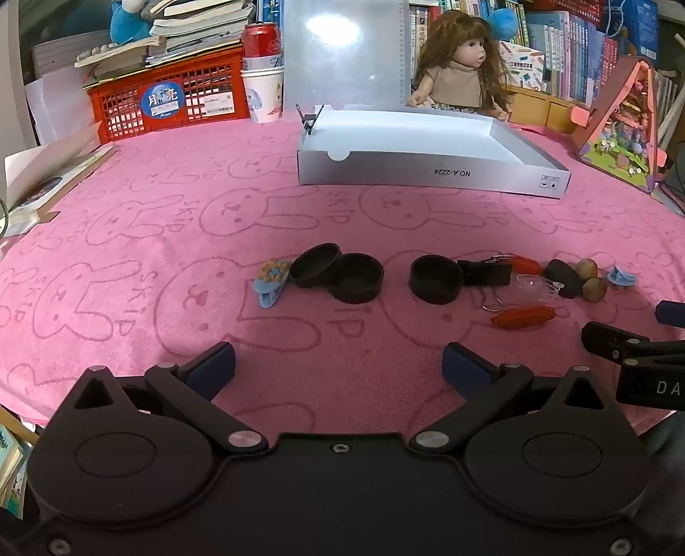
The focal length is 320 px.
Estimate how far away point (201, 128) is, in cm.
50.3
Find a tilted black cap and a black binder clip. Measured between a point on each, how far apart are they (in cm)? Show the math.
Tilted black cap: at (317, 265), depth ≈ 19.3 cm
Black binder clip: at (486, 276), depth ≈ 18.7 cm
Difference in the image plane ≈ 10.6 cm
Depth difference = 19.3 - 18.7 = 0.6 cm
Distance = √(difference in the image plane² + depth difference²) = √(10.6² + 0.6²) = 10.6 cm
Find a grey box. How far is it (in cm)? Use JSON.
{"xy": [428, 169], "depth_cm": 28.1}
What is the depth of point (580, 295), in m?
0.183
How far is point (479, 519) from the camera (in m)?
0.037
